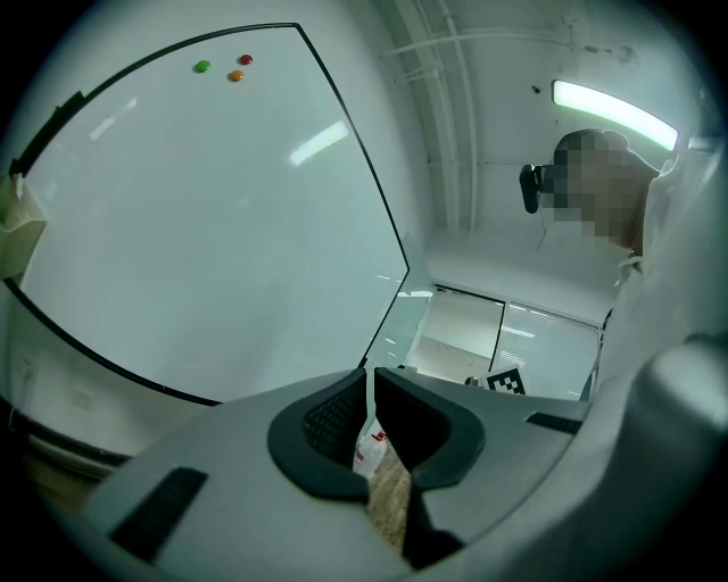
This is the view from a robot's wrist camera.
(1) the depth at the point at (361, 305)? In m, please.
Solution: It's roughly 0.68 meters from the lens.
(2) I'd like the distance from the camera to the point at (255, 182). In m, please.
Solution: Depth: 0.29 meters.
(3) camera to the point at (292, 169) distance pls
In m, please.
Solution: Roughly 0.35 meters from the viewpoint.
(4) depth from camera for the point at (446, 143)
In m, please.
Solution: The depth is 1.40 meters.
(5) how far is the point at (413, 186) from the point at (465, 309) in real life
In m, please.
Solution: ~1.57 meters
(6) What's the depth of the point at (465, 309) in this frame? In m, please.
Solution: It's roughly 1.90 meters from the lens.
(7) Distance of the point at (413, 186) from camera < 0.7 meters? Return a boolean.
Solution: False
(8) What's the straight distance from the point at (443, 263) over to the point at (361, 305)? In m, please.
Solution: They're about 2.05 meters apart.
